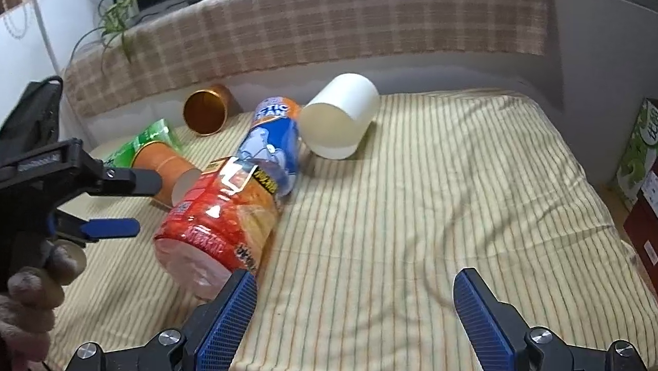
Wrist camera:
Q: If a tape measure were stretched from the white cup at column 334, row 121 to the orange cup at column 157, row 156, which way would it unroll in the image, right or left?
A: left
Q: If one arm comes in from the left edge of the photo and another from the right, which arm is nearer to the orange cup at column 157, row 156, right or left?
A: left
